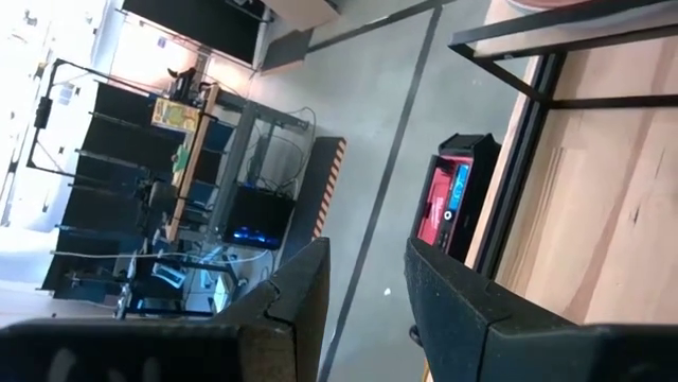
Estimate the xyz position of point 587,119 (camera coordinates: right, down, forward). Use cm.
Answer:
(26.0, -7.8, 35.8)

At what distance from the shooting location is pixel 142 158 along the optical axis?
372.9cm

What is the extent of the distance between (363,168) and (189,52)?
370.4 cm

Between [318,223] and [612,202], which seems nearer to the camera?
[612,202]

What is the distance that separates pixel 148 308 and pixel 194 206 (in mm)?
1295

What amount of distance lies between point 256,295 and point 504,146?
1.398 ft

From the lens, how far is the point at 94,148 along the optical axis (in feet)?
11.626

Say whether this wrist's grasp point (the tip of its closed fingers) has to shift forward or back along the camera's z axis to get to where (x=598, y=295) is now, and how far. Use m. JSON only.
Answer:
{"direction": "forward", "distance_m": 0.204}

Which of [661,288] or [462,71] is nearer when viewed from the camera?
[661,288]

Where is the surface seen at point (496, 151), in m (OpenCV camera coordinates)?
(0.482, -0.132, 1.062)

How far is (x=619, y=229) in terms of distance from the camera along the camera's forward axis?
1.025ft

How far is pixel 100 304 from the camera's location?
3032 millimetres

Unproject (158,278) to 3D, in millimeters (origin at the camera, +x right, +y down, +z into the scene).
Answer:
(-1847, 854, 3443)

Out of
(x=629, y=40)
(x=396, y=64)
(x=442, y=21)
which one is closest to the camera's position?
(x=629, y=40)

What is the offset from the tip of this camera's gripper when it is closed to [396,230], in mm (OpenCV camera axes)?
(285, 176, 1712)

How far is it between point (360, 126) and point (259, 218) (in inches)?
44.19

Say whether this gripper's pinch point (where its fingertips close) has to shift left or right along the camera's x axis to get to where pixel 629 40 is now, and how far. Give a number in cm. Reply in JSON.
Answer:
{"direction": "right", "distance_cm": 18.2}

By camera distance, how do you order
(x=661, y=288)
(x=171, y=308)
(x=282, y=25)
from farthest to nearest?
1. (x=282, y=25)
2. (x=171, y=308)
3. (x=661, y=288)

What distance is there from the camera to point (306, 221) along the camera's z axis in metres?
2.646

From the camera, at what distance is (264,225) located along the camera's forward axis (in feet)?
9.267

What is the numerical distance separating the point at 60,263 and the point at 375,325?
126.14 inches

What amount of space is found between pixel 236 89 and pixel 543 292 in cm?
509.6

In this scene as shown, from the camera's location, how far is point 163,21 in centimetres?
436.5

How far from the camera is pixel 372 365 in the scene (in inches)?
68.56

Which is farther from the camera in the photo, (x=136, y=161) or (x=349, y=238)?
(x=136, y=161)

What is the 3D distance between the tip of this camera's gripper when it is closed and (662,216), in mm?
320

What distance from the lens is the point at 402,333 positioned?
64.06 inches
